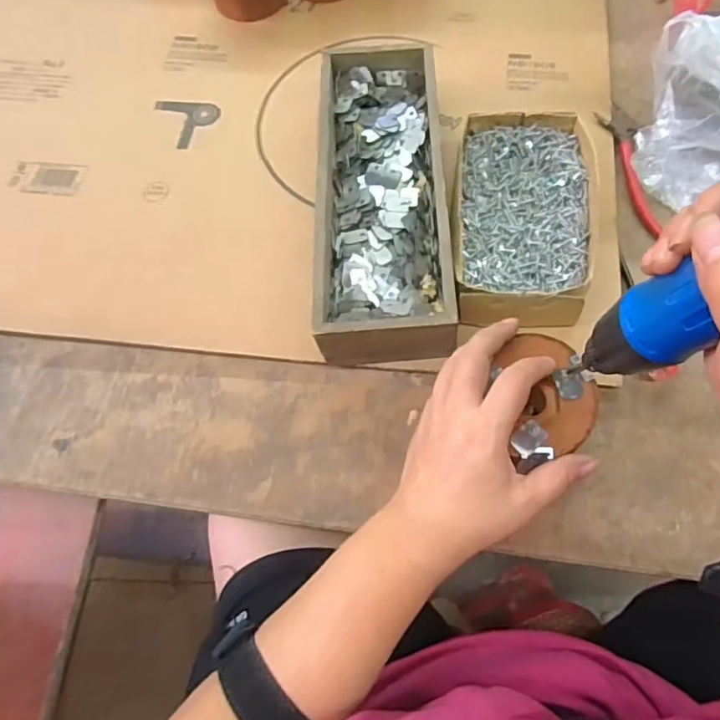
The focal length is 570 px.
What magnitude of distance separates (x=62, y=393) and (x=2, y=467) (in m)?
0.06

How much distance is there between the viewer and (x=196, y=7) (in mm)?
629

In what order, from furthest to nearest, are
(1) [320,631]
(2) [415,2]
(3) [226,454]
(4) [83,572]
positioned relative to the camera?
1. (4) [83,572]
2. (2) [415,2]
3. (3) [226,454]
4. (1) [320,631]

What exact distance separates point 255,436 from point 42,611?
37.4 cm

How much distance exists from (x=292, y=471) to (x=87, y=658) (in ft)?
1.40

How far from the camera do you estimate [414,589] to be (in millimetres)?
294

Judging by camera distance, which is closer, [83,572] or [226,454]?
[226,454]

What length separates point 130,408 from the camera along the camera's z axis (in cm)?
47.8

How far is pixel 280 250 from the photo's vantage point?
0.51 m

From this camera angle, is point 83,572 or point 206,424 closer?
point 206,424

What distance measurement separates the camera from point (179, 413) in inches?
18.50

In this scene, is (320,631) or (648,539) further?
(648,539)

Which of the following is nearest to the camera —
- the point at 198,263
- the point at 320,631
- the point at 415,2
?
the point at 320,631

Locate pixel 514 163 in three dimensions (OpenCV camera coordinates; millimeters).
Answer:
(135, -171, 467)

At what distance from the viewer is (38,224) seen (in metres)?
0.53

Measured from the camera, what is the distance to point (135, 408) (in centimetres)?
47.7

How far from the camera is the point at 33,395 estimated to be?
0.49m

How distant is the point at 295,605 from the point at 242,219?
0.34 metres

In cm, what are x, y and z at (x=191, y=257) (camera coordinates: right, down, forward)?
(-14.3, -9.2, 51.6)

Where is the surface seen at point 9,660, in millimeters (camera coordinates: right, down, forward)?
(-340, 294, 640)

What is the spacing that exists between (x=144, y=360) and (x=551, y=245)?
34.3cm

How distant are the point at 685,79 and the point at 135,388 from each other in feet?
1.74

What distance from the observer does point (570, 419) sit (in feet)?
1.06
